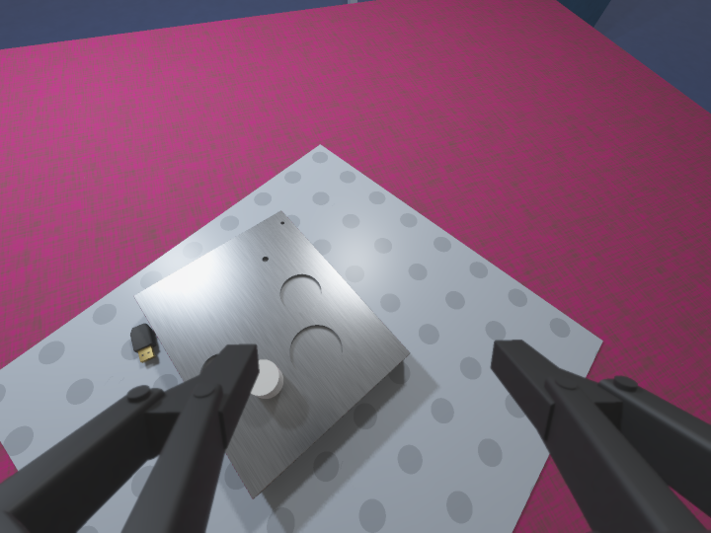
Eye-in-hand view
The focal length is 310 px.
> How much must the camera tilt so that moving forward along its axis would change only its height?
28 degrees
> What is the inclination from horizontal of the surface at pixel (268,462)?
0 degrees
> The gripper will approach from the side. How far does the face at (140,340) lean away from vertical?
90 degrees
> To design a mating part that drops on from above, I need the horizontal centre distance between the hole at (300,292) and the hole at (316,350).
5.9 centimeters
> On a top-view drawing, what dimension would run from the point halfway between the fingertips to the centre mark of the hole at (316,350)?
5.4 centimeters
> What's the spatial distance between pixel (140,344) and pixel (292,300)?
14.9 centimeters
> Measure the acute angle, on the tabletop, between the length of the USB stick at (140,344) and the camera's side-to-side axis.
62 degrees
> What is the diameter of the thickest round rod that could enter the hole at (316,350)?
4.8 centimeters
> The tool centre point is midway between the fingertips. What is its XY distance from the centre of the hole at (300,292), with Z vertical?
11.2 centimeters
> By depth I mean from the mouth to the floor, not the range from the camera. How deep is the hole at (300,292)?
0.4 centimeters
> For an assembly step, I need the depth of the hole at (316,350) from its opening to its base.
0.4 centimeters
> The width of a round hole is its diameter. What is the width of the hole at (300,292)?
4.1 centimeters
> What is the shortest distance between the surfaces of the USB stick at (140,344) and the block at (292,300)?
0.8 centimeters
